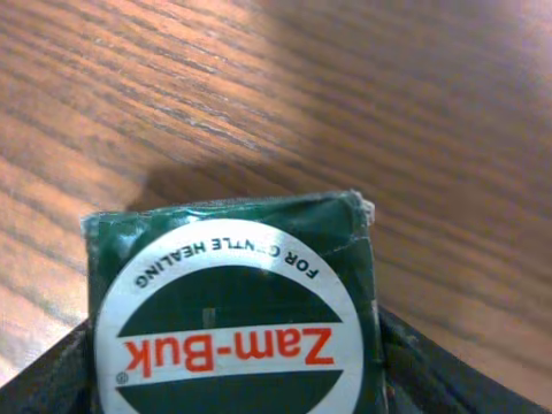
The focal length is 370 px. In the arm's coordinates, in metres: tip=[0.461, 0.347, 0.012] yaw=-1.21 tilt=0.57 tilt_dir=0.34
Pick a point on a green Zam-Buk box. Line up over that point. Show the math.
Green Zam-Buk box: at (228, 300)
Going straight down, the gripper lands at: (223, 342)
Error right in the picture: about 0.000 m
Error up in the picture: about 0.013 m
Picture right, in the arm's axes = (cos(yaw), sin(yaw)) = (cos(-1.21), sin(-1.21)) = (0.353, -0.936)
Picture up, in the arm's axes = (-sin(yaw), cos(yaw)) = (0.936, 0.353)
Move = error right * picture right + error up * picture up = 0.000 * (0.353, -0.936) + 0.013 * (0.936, 0.353) = (0.012, 0.005) m
New position = tip + move = (0.461, 0.347) + (0.012, 0.005) = (0.473, 0.352) m
Distance to move = sqrt(0.012^2 + 0.005^2) = 0.013 m
Already lined up (within 0.02 m)? 0.013 < 0.02, so yes
